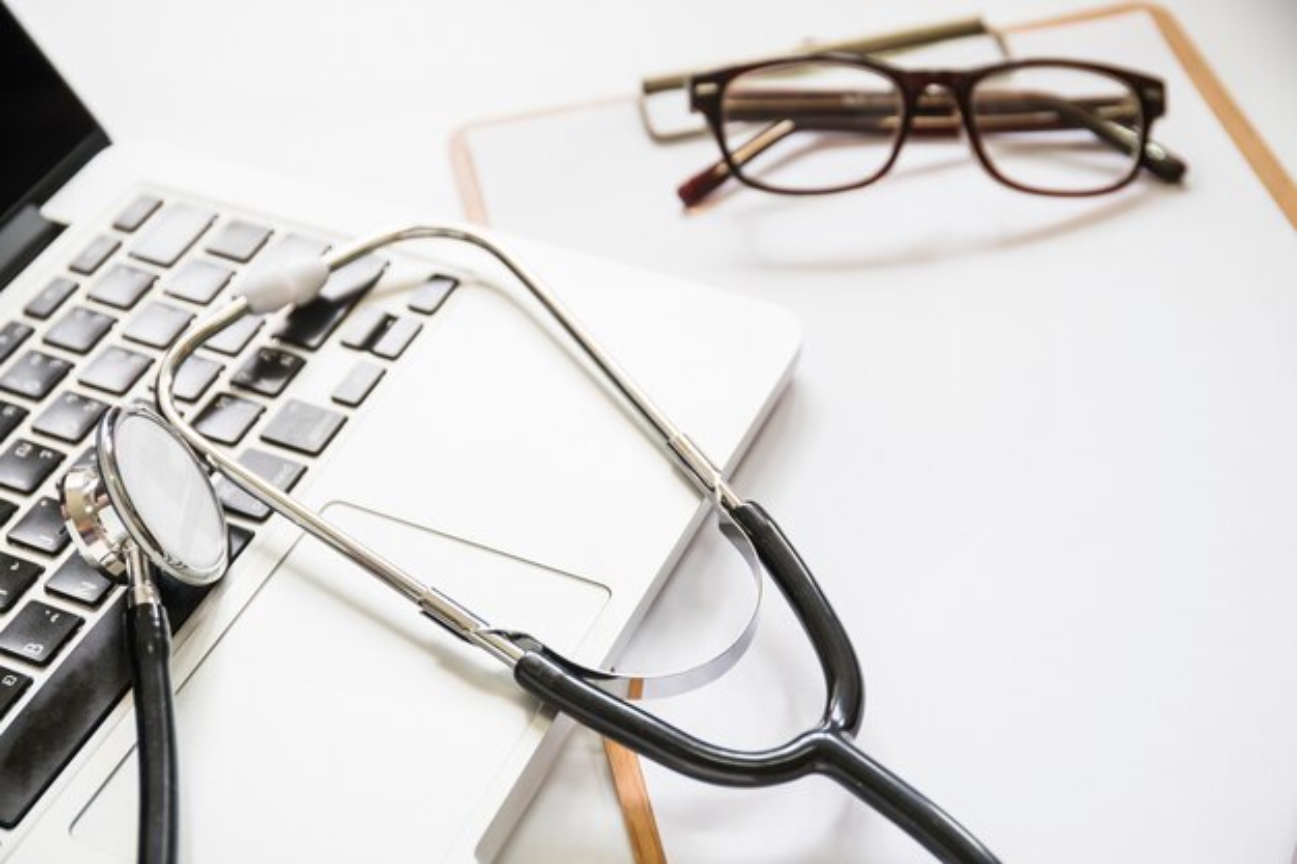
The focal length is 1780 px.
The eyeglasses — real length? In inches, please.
5.8 inches
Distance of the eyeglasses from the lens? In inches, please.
22.7 inches
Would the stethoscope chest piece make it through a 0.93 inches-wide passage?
nope
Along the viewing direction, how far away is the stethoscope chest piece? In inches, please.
16.6 inches
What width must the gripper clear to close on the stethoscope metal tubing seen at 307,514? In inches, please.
0.2 inches
